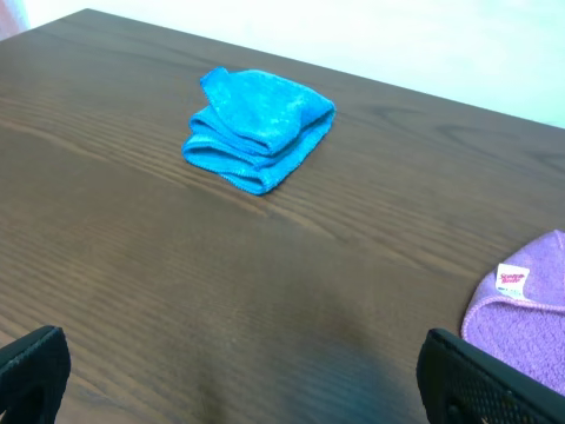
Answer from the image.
Q1. What direction, left or right, puts the gripper in line with the tag?
A1. Right.

Q2. What direction, left or right, puts the gripper in line with the lilac cloth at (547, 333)?
A2. Right.

Q3. Advance the TCP 30cm along its approach direction: would it remain short of the lilac cloth? (Y/N)
A3. N.

Q4. The tag — how far ahead of the fingertips along the approach axis? Measure in centimeters.
A4. 17.7cm.

